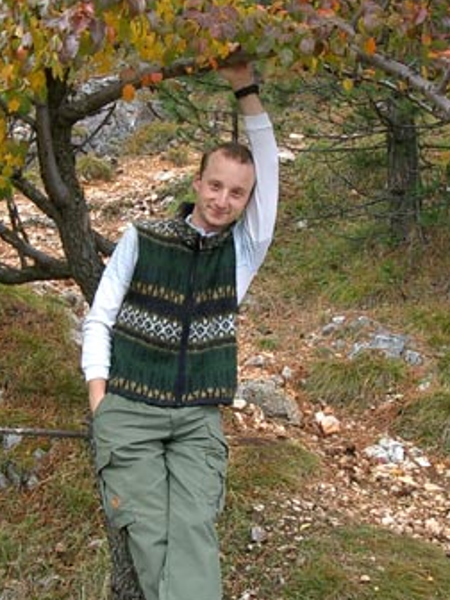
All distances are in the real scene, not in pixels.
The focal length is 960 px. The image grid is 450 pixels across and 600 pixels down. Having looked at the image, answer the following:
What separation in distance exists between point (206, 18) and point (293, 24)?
0.22m

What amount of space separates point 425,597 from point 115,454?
1.21m

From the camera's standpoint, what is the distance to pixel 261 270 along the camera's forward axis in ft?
20.8

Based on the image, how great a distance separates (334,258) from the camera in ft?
20.8

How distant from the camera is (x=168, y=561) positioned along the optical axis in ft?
8.55

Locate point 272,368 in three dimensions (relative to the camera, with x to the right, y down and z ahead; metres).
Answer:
(0.25, 0.36, 5.17)

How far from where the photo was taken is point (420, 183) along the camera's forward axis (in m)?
6.10

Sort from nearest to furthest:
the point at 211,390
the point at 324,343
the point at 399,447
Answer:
the point at 211,390 → the point at 399,447 → the point at 324,343

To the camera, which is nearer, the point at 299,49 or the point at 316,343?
the point at 299,49

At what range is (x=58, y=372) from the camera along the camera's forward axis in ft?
14.7

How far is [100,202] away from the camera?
7.42 m

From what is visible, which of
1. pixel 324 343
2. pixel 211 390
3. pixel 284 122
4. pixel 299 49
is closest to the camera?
pixel 299 49

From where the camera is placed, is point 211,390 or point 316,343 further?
point 316,343

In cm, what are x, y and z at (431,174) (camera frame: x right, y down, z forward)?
(135, -83, 632)

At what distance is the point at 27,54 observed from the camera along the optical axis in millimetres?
2314

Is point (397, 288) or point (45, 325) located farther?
point (397, 288)

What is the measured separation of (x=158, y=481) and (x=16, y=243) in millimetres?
952

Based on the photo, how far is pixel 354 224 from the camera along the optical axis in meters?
6.65

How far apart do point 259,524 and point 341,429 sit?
1115mm

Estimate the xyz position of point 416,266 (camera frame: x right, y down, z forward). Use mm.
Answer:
(1179, -207, 5979)

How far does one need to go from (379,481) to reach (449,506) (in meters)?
0.31

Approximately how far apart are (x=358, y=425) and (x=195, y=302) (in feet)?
6.61

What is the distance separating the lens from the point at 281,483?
12.6 feet
